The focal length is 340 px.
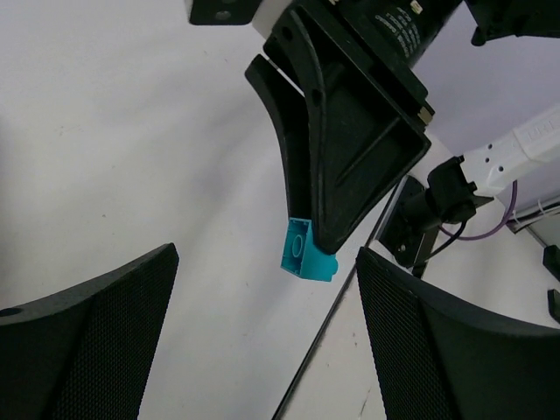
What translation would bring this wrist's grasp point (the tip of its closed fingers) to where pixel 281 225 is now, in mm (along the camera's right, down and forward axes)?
(9, 1, 330)

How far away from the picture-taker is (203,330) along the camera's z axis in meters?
0.367

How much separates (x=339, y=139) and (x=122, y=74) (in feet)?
1.313

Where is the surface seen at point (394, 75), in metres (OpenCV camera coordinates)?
(0.059, -0.070, 0.174)

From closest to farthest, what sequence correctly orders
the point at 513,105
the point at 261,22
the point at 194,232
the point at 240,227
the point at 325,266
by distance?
1. the point at 325,266
2. the point at 261,22
3. the point at 194,232
4. the point at 240,227
5. the point at 513,105

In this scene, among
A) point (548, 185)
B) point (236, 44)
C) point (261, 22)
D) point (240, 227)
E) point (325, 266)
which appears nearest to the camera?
point (325, 266)

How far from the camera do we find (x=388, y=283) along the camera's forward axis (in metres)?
0.109

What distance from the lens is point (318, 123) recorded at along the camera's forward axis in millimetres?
172

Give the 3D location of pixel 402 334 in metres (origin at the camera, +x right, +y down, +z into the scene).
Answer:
(0.035, 0.034, 0.095)

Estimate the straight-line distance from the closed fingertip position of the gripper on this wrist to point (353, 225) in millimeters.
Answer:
57

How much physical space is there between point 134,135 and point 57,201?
0.409 ft

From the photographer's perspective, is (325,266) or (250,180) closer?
(325,266)

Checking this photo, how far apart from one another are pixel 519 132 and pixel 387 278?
44.5 cm

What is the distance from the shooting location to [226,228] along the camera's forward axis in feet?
1.425

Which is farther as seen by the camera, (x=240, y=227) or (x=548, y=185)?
(x=548, y=185)

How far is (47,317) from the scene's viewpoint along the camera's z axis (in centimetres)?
7.3

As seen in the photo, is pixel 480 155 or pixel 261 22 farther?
pixel 480 155

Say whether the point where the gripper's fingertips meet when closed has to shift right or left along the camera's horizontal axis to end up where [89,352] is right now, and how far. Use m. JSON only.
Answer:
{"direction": "left", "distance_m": 0.041}

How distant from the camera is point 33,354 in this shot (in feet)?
0.214

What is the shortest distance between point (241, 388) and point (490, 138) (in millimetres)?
713

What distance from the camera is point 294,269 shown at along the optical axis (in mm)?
194

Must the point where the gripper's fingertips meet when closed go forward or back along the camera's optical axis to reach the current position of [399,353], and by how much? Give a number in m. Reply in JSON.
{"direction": "back", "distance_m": 0.051}

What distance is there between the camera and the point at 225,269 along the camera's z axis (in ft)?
1.346

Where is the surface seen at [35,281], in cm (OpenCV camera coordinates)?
(-22.5, 6.4, 31.3)

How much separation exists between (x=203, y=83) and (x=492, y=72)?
1.801 feet

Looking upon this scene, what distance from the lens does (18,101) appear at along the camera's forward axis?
0.376 metres

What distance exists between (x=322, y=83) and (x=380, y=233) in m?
0.429
